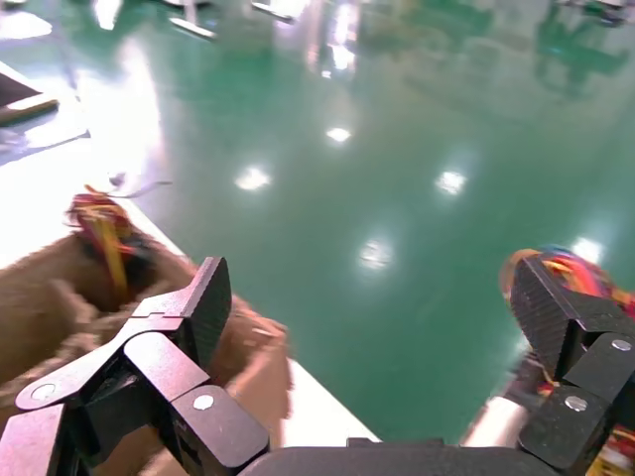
the spot at pixel [30, 130] distance from viewpoint - 1.63 meters
the spot at pixel [6, 119] camera depth - 1.62 meters
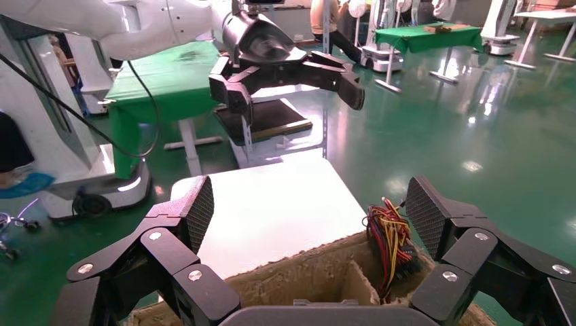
the spot at pixel [208, 151] distance from viewpoint - 2.48 meters
the spot at pixel [352, 123] camera depth - 2.75 meters
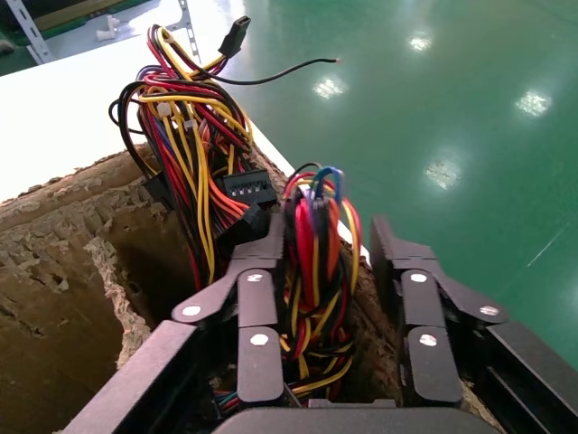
the spot at pixel [567, 300] distance from viewpoint - 1.02 meters
the spot at pixel [431, 268] camera depth - 0.12 meters
